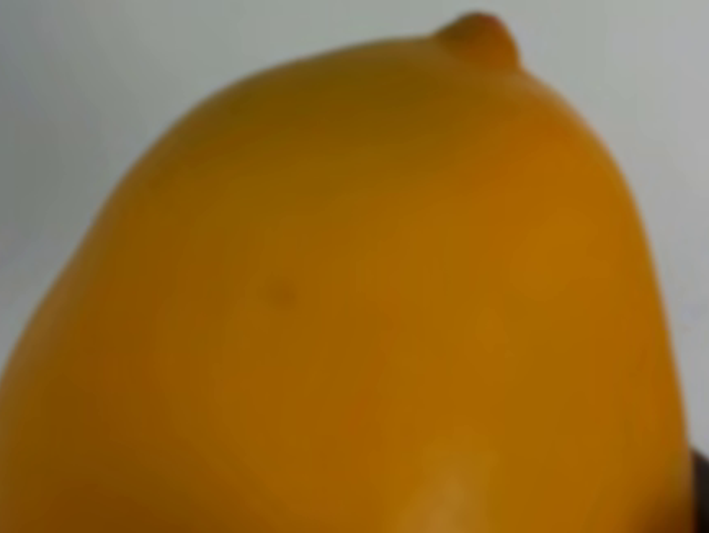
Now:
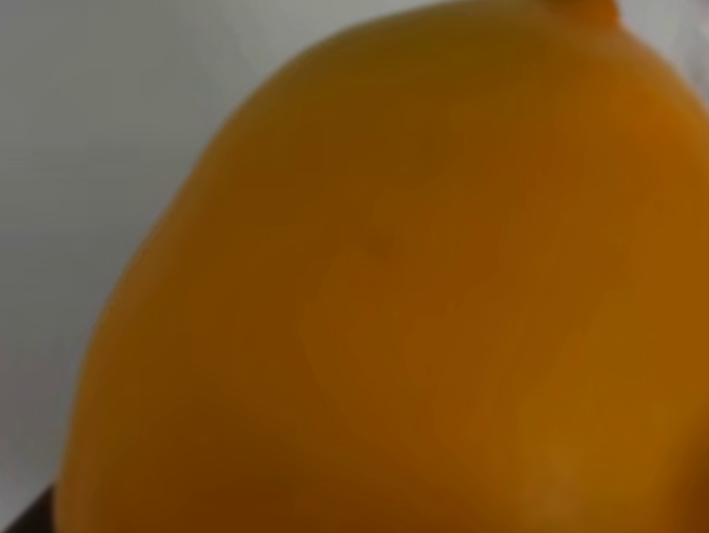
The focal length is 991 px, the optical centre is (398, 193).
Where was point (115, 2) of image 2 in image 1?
out of view
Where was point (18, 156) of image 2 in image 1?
out of view
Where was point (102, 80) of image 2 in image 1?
out of view
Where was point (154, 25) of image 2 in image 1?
out of view
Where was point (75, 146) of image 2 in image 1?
out of view
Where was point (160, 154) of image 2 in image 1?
out of view
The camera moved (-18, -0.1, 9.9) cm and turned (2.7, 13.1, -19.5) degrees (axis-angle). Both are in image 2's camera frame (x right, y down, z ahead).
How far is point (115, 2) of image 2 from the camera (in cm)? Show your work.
In image 1: out of view, so can't triangulate
Estimated depth ≈ 20.5 cm
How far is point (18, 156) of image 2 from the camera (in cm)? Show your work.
In image 1: out of view, so can't triangulate
Estimated depth ≈ 20.2 cm
